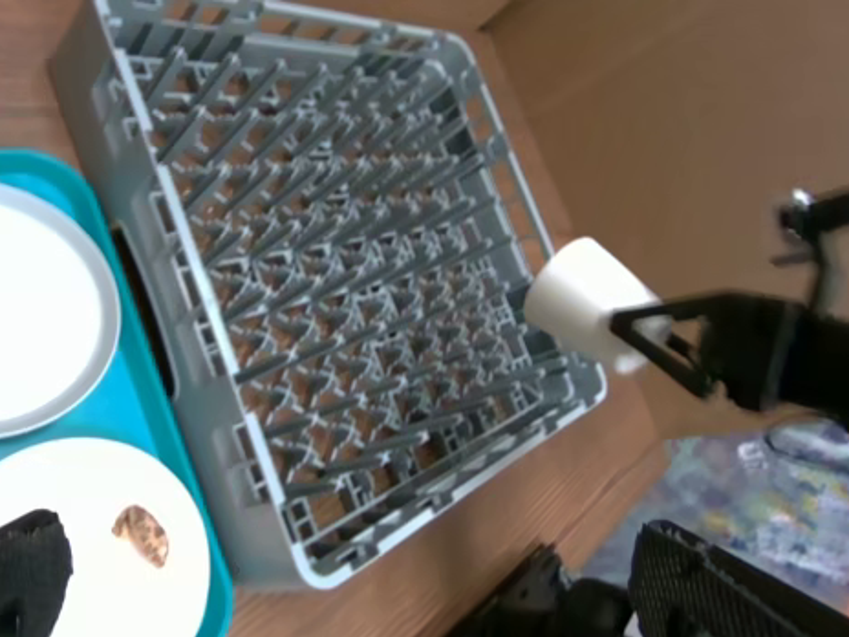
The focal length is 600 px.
Operator: Looking at this frame, how far are the fingertips from the small brown food scrap at column 136, row 528, in cm? Round it.
Robot: Approximately 38 cm.
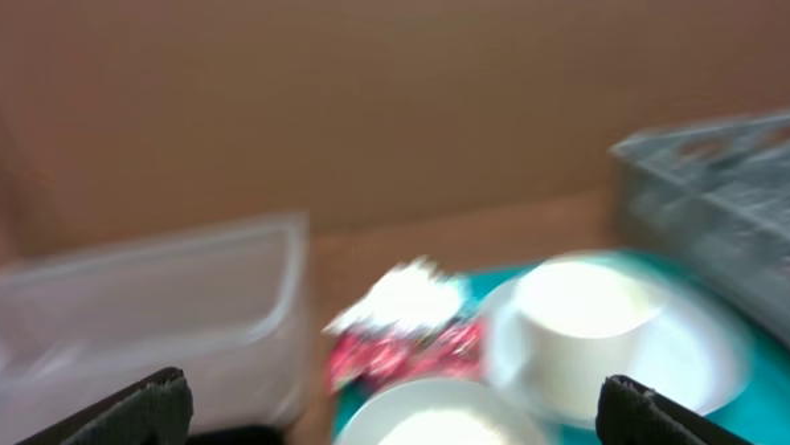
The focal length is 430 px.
Operator: Looking at this frame, how far are the fingertips from the teal tray at column 772, row 415, in cm? Round it.
Robot: Approximately 30 cm.
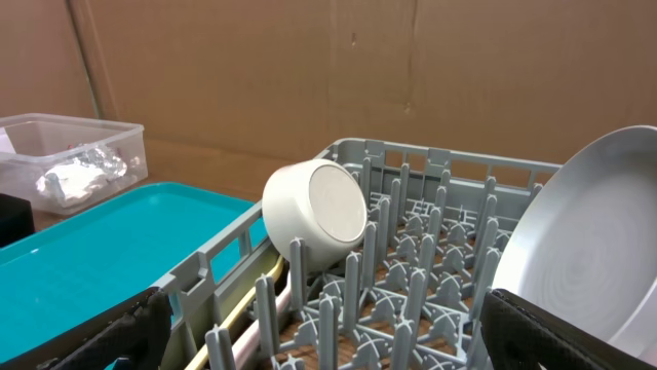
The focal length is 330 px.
Operator: Looking at this frame, how far are the fingertips from the grey plate at column 578, row 263, in cm? Round it.
Robot: Approximately 23 cm.
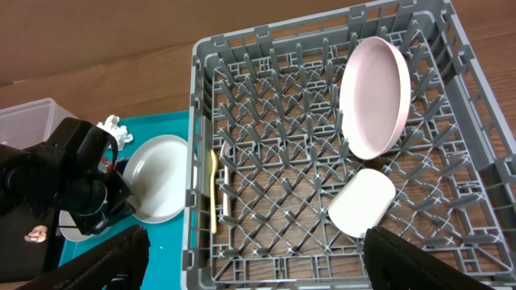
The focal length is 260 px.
Operator: Looking at this frame, how far are the fingertips from the yellow utensil at column 214, row 156, in cm? Round it.
Robot: Approximately 43 cm.
